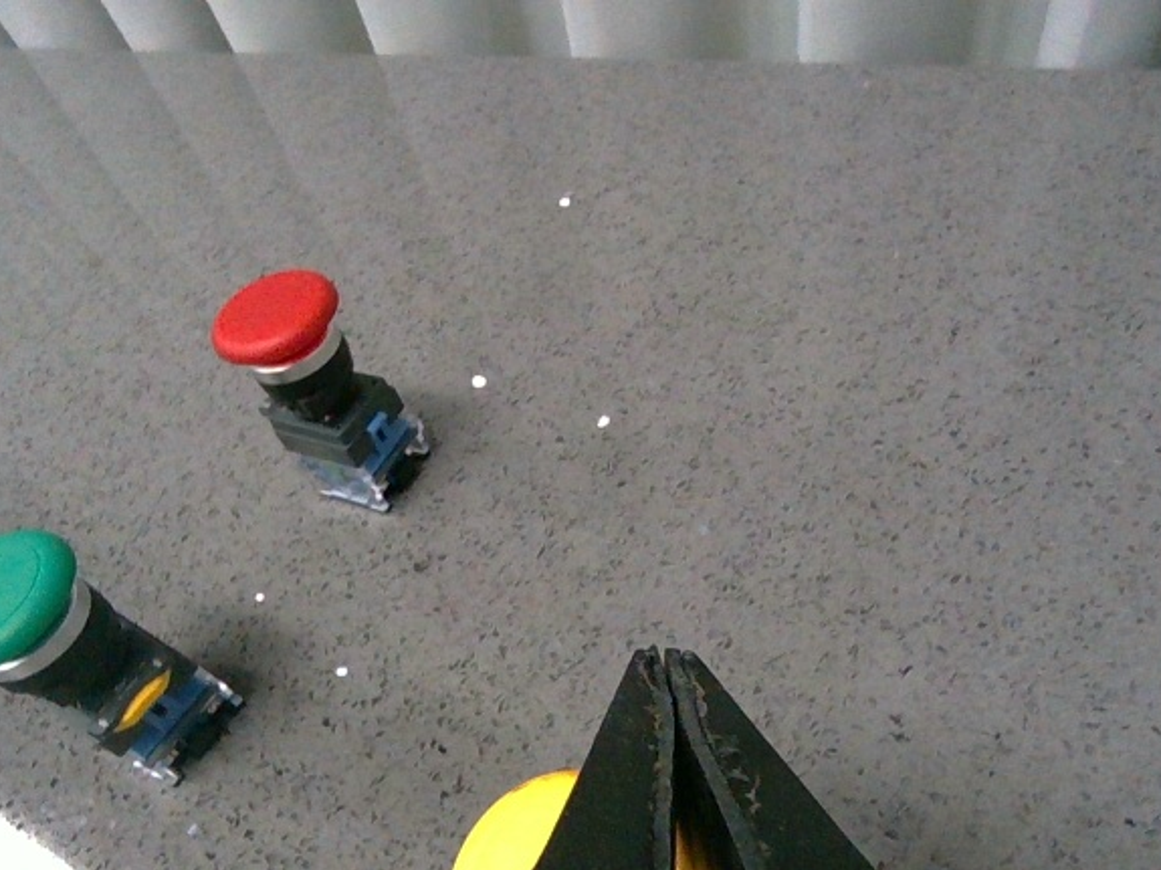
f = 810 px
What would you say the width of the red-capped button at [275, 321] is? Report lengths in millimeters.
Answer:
36
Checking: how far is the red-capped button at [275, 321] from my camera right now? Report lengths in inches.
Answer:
8.7
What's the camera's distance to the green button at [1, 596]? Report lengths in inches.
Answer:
6.7
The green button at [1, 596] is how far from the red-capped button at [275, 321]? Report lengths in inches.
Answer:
3.8
